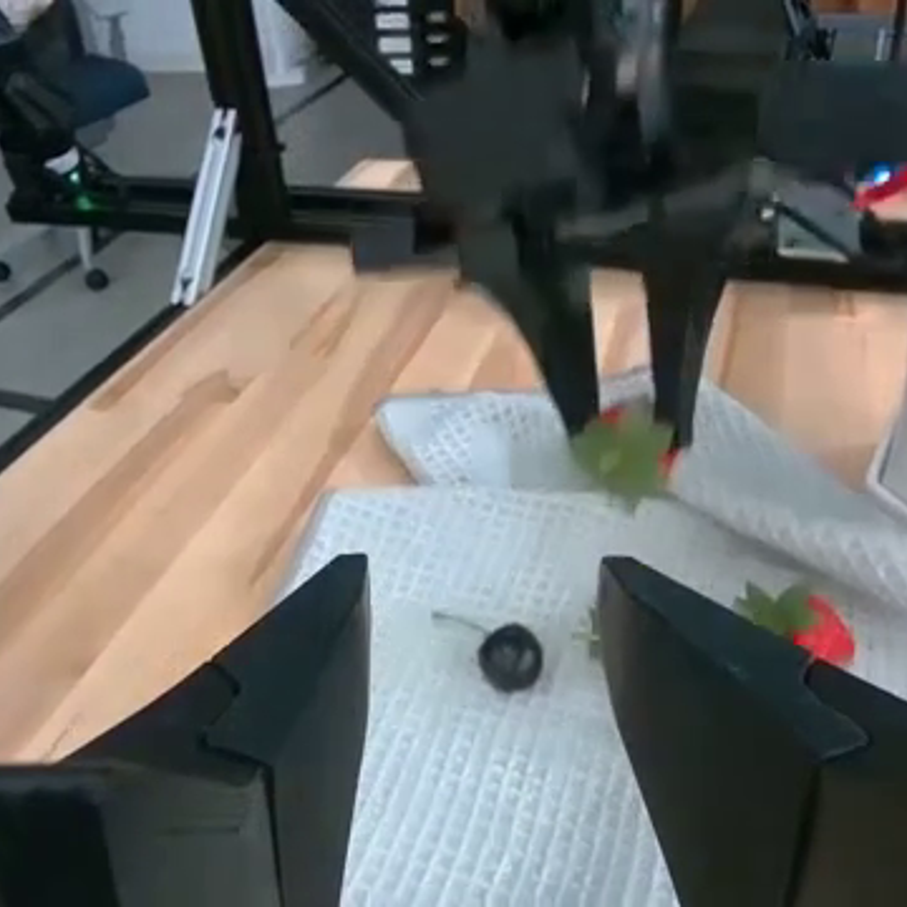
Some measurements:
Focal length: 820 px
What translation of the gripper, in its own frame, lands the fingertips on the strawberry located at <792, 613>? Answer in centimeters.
right: 12.6; down: 10.9; forward: 16.8
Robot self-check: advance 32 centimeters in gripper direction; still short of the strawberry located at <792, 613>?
no
